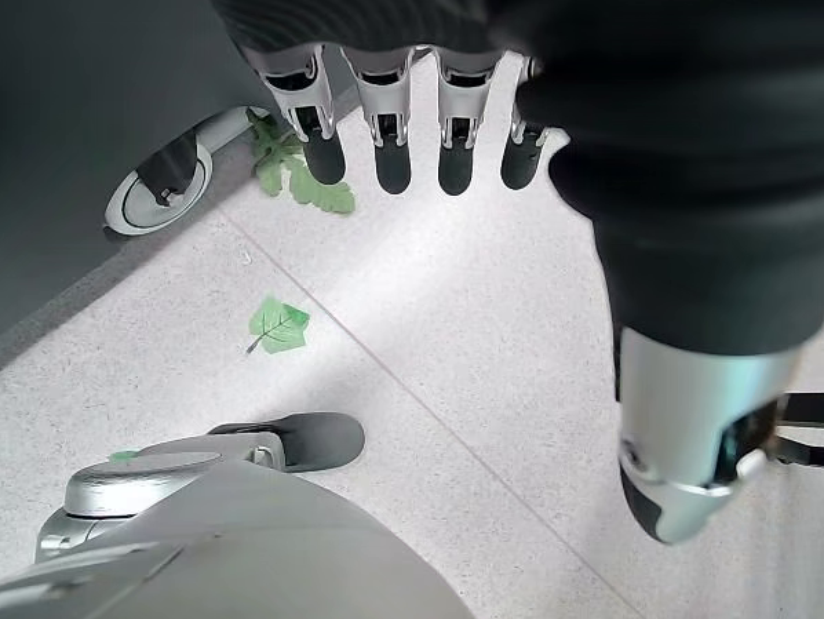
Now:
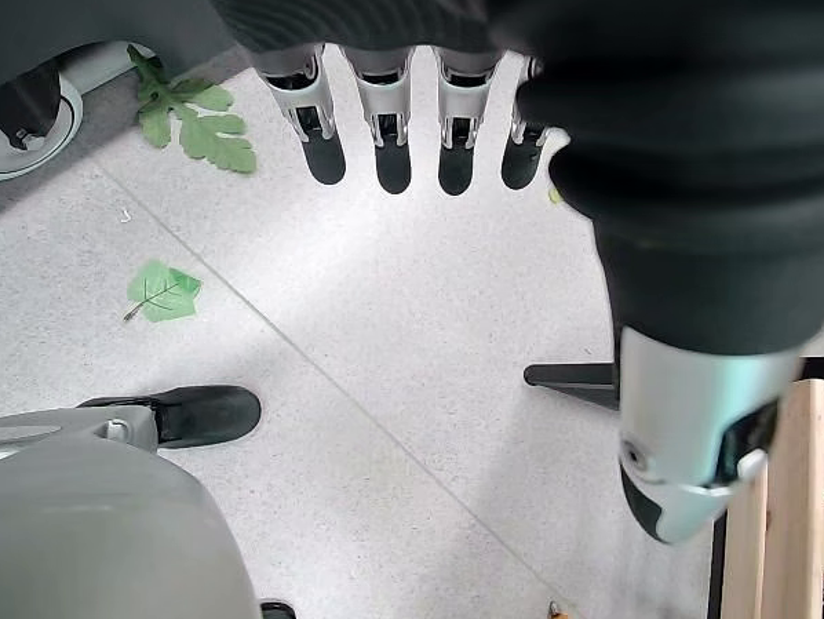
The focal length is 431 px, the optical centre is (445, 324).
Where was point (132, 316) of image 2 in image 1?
[253, 348]
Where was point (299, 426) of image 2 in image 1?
[399, 454]
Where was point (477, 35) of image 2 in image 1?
on the gripper
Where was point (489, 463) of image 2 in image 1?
[593, 499]
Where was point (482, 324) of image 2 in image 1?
[578, 350]
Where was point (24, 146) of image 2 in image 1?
[167, 203]
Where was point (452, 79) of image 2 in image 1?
on the gripper
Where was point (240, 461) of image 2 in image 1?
[345, 487]
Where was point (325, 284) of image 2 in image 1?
[420, 314]
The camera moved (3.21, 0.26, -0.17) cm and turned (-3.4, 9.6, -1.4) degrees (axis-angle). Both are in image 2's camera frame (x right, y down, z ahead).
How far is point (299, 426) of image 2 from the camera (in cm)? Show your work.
In image 1: (399, 454)
Lens distortion: small
Corrected for the turn = (399, 454) rotated by (3.4, -9.6, 1.4) degrees = (322, 428)
Shift in x = 322 - 299 = 23 px
Pixels from centre = 322 - 445 = -123 px
Depth = (focal length × move right - pixels from centre × move ahead) / shift = (431 × 3.21 - (-123) × (-0.17)) / 23 = (1383.51 - 20.91) / 23 = 1362.6 / 23 = 59.2 cm
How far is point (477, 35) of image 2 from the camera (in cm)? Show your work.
In image 1: it moves with the camera, so can't triangulate
Depth ≈ 7.9 cm
